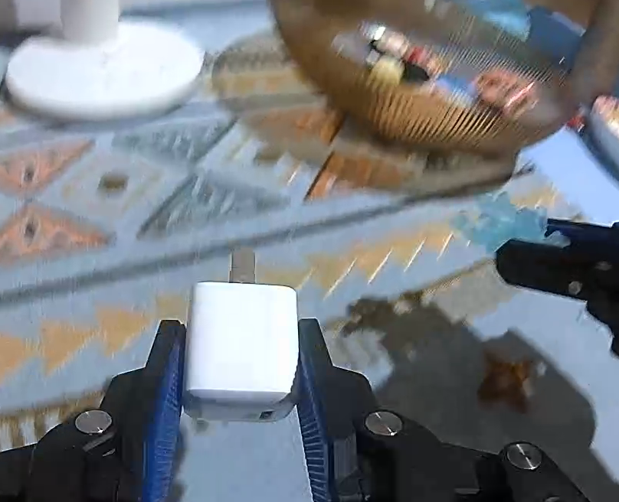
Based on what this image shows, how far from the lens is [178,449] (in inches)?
6.57

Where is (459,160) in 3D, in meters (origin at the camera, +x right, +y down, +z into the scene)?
(0.120, -0.069, 0.354)

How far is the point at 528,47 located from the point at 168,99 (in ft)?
1.13

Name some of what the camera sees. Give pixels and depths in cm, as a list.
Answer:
- bowl (417, 70): 37.2 cm
- patterned cloth (27, 192): 23.2 cm
- patterned blue-and-orange tablecloth (11, 238): 21.0 cm

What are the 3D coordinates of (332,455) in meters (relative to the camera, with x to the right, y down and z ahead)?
(0.005, 0.036, 0.077)

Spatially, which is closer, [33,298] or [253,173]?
[33,298]

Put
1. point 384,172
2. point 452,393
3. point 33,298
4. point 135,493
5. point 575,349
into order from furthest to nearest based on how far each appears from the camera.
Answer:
point 384,172, point 575,349, point 452,393, point 33,298, point 135,493

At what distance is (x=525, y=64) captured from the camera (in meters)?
0.41

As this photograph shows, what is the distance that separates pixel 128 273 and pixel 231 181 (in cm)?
9.1

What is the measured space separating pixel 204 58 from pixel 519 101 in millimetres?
280

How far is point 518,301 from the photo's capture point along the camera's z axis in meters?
0.26

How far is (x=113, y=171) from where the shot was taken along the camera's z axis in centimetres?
26.1

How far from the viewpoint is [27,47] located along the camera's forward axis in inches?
12.20

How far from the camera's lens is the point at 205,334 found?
0.11 m

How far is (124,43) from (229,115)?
11.9 centimetres

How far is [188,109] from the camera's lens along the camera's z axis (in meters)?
0.32

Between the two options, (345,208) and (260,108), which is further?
(260,108)

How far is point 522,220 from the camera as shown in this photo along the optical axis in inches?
7.70
